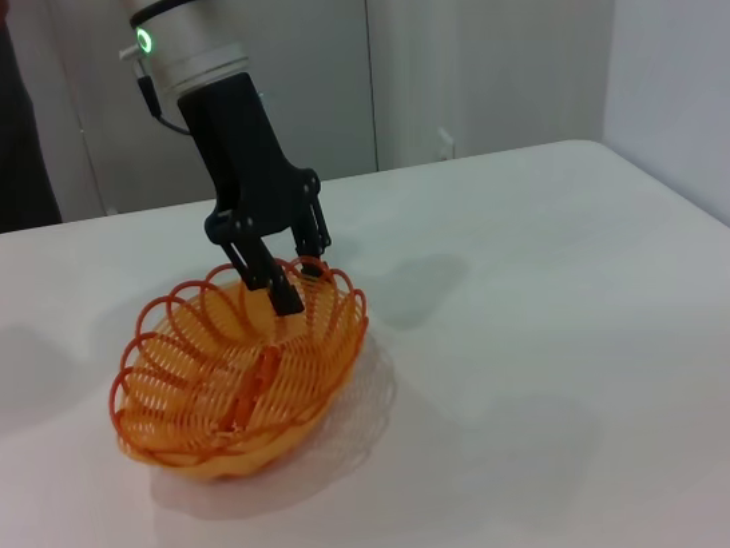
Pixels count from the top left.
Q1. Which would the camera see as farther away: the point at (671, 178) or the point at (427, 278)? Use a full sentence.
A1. Between the point at (671, 178) and the point at (427, 278), the more distant from the lens is the point at (671, 178).

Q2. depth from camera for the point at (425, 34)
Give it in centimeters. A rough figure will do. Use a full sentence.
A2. The z-distance from the camera to the point at (425, 34) is 142cm.

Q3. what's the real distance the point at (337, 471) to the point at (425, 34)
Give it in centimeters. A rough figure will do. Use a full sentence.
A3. From the point at (337, 471) to the point at (425, 34) it is 111cm.

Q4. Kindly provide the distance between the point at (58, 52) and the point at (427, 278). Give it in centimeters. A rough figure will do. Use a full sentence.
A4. The estimated distance from the point at (427, 278) to the point at (58, 52) is 124cm.

